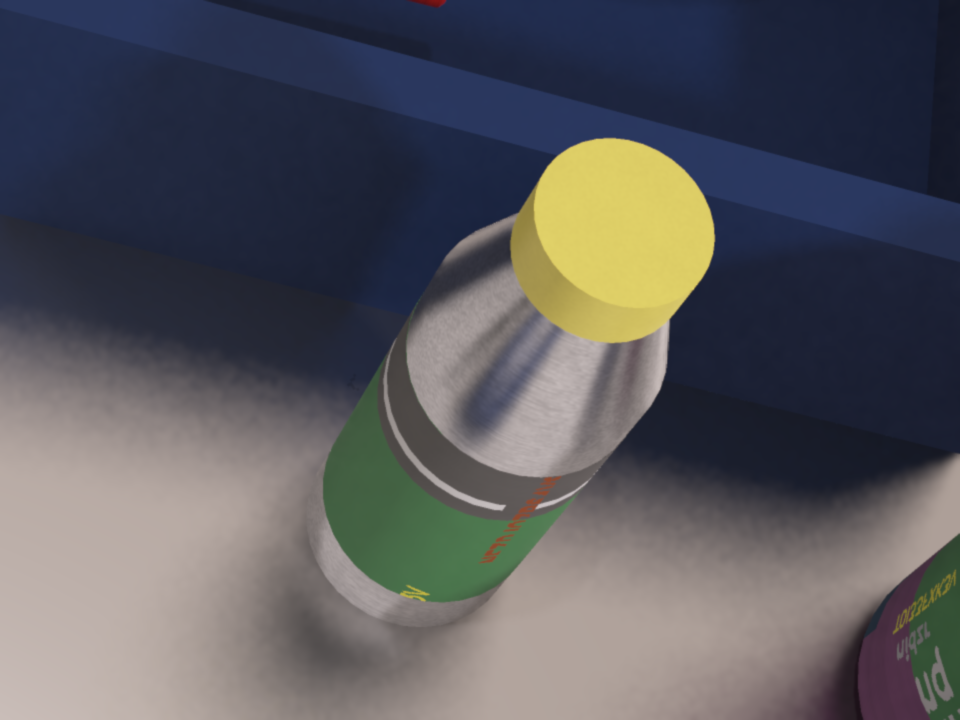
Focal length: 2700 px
- depth from camera for the bottle at (510, 385)
Reply in plain English.
- The bottle at (510, 385) is at a depth of 0.443 m.
- Tell me how far it is between the bottle at (510, 385) and the surface at (471, 258). Reply in plain English.
- Measured in 3D, the distance from the bottle at (510, 385) to the surface at (471, 258) is 0.023 m.
- Need depth of the surface at (598, 679) from the camera. Reply in plain English.
- From the lens, the surface at (598, 679) is about 0.539 m away.
- I want to know how far the surface at (232, 310) is from the camera. Reply in plain English.
- Measured from the camera, the surface at (232, 310) is 0.550 m away.
- How far away does the surface at (364, 5) sit from the point where this was shot? Reply in plain English.
- From the look of it, the surface at (364, 5) is 0.586 m from the camera.
